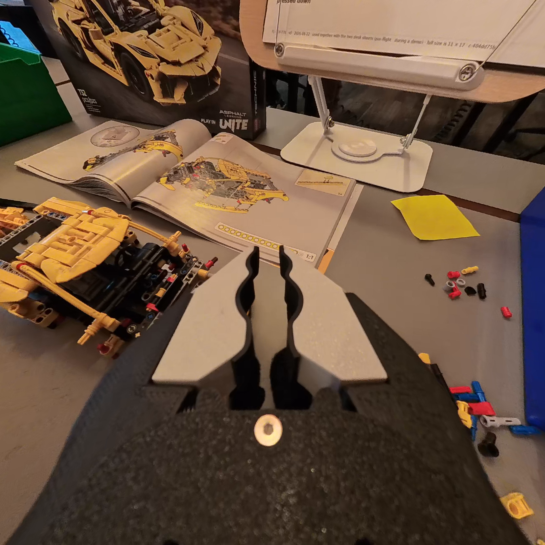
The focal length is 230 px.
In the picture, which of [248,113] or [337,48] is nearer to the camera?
[337,48]

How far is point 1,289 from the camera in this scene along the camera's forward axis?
0.178 m

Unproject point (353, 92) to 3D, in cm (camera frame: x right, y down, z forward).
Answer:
(86.1, -191.4, 243.8)

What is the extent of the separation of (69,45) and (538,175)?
31.35 inches

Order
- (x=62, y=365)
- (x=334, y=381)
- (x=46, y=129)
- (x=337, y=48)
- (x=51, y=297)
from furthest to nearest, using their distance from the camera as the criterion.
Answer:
(x=46, y=129), (x=337, y=48), (x=51, y=297), (x=62, y=365), (x=334, y=381)

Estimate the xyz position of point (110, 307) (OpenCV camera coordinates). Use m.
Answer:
(-0.121, 0.026, 0.171)

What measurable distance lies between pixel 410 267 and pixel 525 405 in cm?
13.4

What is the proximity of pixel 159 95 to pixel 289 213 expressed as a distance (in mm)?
348

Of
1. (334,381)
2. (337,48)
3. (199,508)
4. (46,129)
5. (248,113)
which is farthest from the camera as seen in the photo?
(46,129)

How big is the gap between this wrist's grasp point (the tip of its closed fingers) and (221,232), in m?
0.142

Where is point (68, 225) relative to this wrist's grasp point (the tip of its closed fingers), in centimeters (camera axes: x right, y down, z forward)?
(-17.0, -2.4, 3.9)

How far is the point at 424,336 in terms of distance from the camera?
20.0 cm

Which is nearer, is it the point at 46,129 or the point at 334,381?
the point at 334,381

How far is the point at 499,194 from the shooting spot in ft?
1.045

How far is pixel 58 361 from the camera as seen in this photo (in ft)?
0.627

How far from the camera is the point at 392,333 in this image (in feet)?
0.252

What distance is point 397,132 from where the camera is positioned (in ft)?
6.199

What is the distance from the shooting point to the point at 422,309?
216 mm

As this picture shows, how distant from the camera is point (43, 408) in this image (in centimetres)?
17.1

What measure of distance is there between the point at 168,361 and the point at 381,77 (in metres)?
0.320

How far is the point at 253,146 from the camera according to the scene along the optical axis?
0.371 meters

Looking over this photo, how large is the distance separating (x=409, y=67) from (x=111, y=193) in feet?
1.180

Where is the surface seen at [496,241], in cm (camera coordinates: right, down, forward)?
(26.0, -3.5, 26.6)

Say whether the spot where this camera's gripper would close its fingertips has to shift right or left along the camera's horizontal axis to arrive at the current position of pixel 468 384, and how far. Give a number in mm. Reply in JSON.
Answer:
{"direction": "right", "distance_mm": 154}

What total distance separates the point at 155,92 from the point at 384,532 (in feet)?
1.861

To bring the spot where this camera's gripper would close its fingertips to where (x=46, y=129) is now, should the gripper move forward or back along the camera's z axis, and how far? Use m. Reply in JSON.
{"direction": "forward", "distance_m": 0.299}

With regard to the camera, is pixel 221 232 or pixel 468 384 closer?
pixel 468 384
